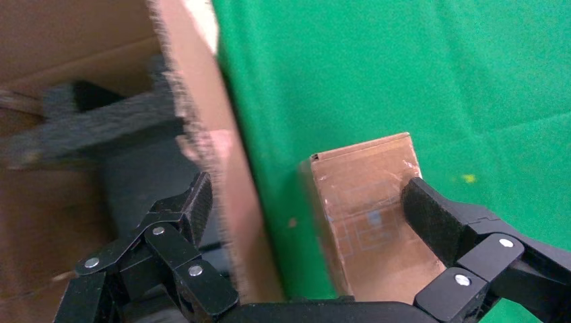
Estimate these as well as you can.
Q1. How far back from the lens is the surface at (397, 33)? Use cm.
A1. 23.8 cm

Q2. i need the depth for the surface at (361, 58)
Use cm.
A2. 23.9 cm

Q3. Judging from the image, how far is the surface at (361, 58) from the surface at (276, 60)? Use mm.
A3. 70 mm

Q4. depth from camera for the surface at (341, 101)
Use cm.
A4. 24.0 cm

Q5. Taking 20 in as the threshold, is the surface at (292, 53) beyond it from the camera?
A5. no

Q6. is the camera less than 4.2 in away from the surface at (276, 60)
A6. no

